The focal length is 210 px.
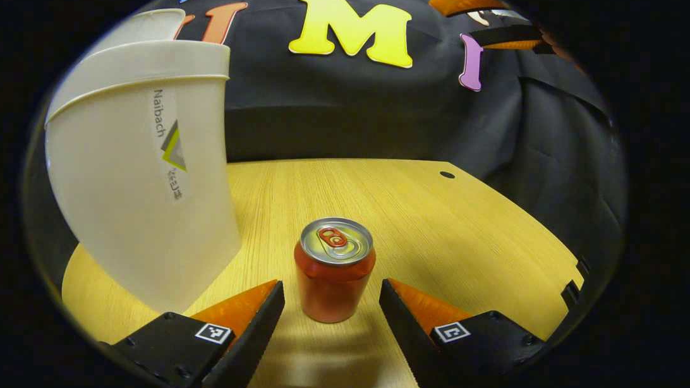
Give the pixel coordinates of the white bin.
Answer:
(141, 173)

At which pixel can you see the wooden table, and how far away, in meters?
[450,236], 0.303 meters

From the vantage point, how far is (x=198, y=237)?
151mm

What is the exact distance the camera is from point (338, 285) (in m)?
0.12

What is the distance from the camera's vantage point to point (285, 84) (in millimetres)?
397

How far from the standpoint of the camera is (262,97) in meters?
0.40

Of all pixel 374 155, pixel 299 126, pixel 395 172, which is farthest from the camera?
pixel 374 155

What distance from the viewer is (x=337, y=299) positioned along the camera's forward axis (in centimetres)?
12.8

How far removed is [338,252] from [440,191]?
0.42m

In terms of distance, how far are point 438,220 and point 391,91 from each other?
1.293 feet

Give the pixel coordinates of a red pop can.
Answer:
(334, 268)

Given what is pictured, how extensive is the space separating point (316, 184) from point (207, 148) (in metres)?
0.29

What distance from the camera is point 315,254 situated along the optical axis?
0.12m

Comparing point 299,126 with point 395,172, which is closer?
point 299,126

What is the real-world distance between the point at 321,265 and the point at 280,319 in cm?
11.0

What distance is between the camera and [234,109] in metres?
0.39

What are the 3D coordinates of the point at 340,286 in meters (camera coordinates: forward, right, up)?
(0.119, -0.002, -0.068)

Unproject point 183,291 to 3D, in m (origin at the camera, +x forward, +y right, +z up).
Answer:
(0.126, -0.156, -0.106)

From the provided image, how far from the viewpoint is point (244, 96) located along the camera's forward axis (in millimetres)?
383

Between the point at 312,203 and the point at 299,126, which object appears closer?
the point at 312,203
